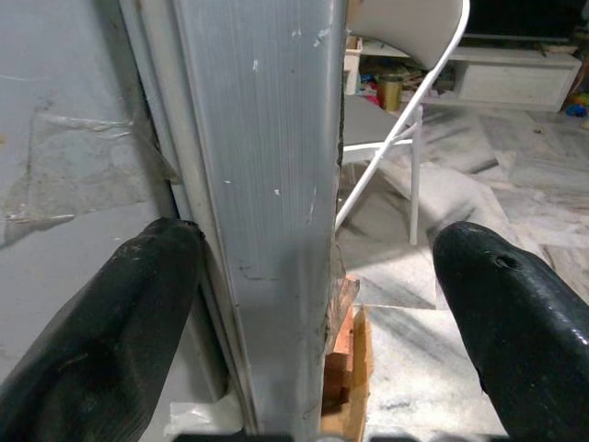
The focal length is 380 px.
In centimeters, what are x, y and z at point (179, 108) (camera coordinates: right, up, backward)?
(-2.5, 2.4, -8.0)

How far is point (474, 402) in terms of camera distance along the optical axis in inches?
33.42

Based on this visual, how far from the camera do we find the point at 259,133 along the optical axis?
0.269 feet

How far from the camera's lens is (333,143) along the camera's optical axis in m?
0.091

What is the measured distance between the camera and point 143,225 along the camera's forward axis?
0.100 metres

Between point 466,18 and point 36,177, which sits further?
point 466,18

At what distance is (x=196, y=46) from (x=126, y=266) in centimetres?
4.4

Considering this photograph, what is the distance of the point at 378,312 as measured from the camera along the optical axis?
100.9cm

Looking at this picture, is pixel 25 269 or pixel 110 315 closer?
pixel 110 315

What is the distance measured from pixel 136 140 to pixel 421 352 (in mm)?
978

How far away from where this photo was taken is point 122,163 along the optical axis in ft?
0.289

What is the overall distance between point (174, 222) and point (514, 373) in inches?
3.10

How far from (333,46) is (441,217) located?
1322 mm

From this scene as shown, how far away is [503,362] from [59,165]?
10.4 centimetres

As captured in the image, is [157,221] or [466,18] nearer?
[157,221]

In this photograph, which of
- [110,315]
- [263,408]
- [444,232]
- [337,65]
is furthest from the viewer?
[263,408]

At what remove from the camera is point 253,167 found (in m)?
0.087

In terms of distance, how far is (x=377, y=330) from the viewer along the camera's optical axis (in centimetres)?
97.5

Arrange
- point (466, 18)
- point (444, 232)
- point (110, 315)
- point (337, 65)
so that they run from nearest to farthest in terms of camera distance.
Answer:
point (110, 315) < point (337, 65) < point (444, 232) < point (466, 18)

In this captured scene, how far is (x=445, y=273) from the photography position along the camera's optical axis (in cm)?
9.4

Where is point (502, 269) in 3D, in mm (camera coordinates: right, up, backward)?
(42, -10, -76)

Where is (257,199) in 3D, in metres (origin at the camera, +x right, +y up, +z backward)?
(-0.010, 0.006, -0.093)

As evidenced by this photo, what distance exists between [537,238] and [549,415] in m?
1.386
